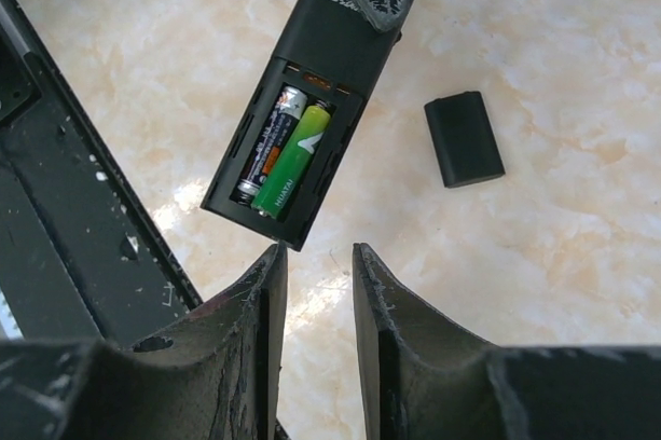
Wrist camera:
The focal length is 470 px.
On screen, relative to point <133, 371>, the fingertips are higher.
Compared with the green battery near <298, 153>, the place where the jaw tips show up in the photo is lower.
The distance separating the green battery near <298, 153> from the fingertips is 1.5 inches.
